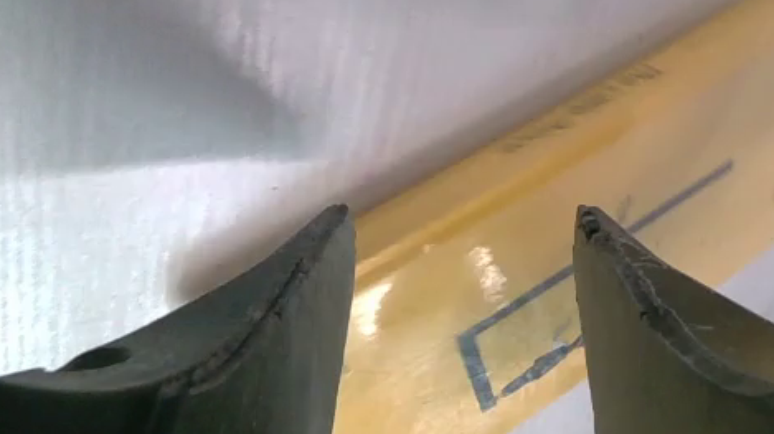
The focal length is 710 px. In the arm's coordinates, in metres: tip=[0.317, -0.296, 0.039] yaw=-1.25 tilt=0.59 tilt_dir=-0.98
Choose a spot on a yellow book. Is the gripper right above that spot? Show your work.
Yellow book: at (679, 147)
Where the gripper would land: (400, 145)
Offset right in the image ≈ 0.082 m
Offset up in the image ≈ -0.032 m
Image right, in the arm's axes = (cos(yaw), sin(yaw)) = (cos(-1.25), sin(-1.25)) = (0.315, -0.949)
Image up, in the arm's axes = (-sin(yaw), cos(yaw)) = (0.949, 0.315)
Move = offset right × image right + offset up × image up = 0.082 × (0.315, -0.949) + (-0.032) × (0.949, 0.315) = (-0.005, -0.088) m
New position = tip + move = (0.317, -0.296) + (-0.005, -0.088) = (0.312, -0.384) m
Distance to move = √((-0.005)² + (-0.088)²) = 0.088 m
Lined up (within 0.02 m)? 0.088 ≥ 0.02, so no
